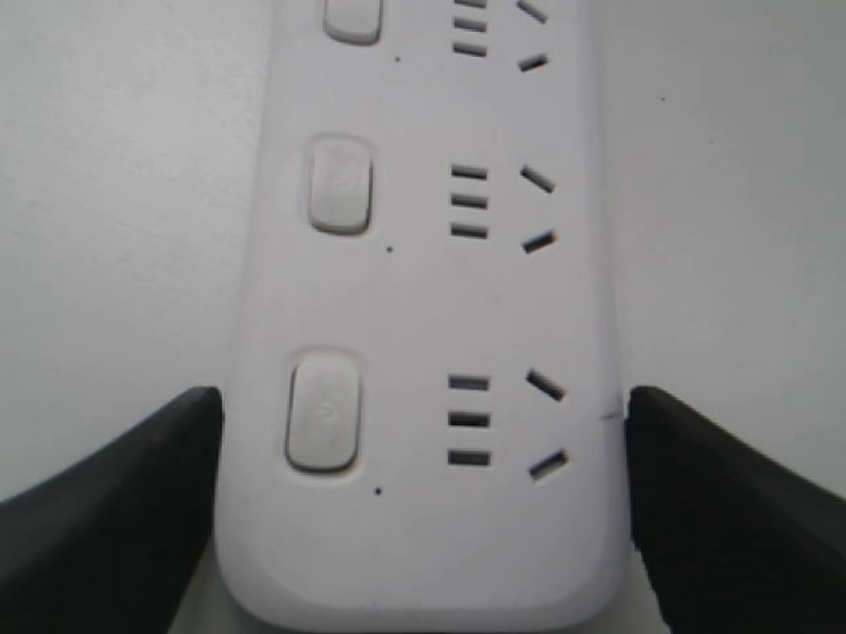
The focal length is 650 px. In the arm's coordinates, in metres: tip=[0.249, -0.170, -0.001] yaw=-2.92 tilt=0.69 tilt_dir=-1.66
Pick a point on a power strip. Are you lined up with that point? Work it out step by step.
Power strip: at (423, 305)
Going straight down, the gripper lands at: (429, 460)
Gap right in the picture ~ -0.004 m
Gap up in the picture ~ 0.027 m
Picture right, in the arm's axes = (cos(yaw), sin(yaw)) = (cos(-2.92), sin(-2.92)) = (-0.976, -0.220)
Picture up, in the arm's axes = (-sin(yaw), cos(yaw)) = (0.220, -0.976)
Move = gap right * picture right + gap up * picture up = -0.004 * (-0.976, -0.220) + 0.027 * (0.220, -0.976) = (0.010, -0.025) m
Target = tip + move = (0.249, -0.170) + (0.010, -0.025) = (0.259, -0.195) m
Distance to move = sqrt(0.010**2 + (-0.025)**2) = 0.027 m
Lined up (within 0.02 m)? 0.027 >= 0.02, so no
